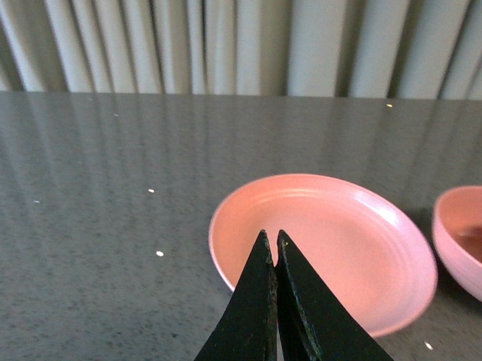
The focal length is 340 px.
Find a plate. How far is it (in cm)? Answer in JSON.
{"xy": [366, 250], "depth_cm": 31.6}
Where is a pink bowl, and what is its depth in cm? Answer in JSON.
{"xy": [469, 212], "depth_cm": 32.5}
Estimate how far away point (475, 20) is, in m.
0.599
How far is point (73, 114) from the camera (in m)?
0.600
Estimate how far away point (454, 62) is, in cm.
65.2
